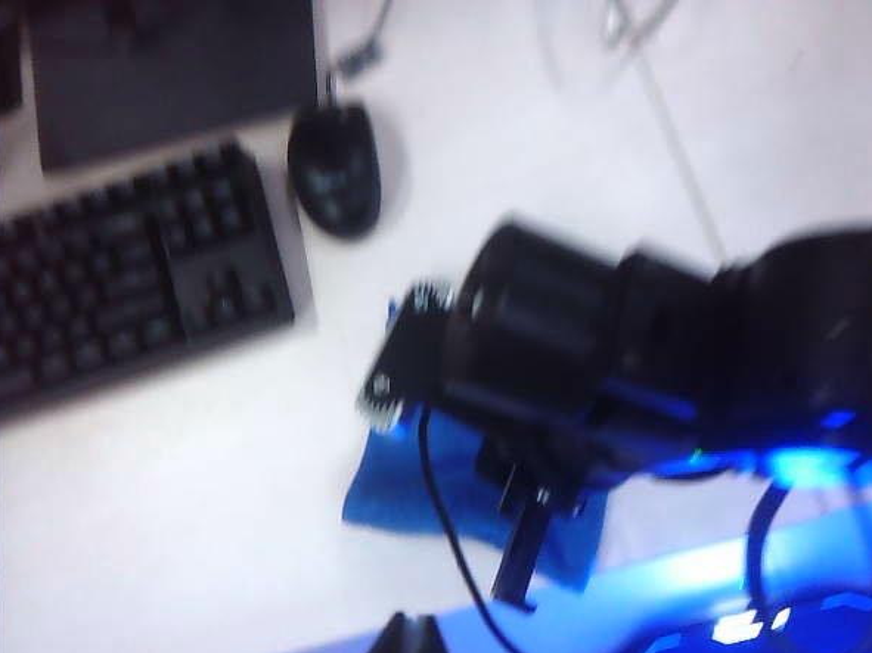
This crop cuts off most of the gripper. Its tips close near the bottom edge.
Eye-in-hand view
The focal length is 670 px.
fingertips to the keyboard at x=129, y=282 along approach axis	345 mm
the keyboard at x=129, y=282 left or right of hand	Left
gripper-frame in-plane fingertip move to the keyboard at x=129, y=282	Left by 225 mm and down by 94 mm
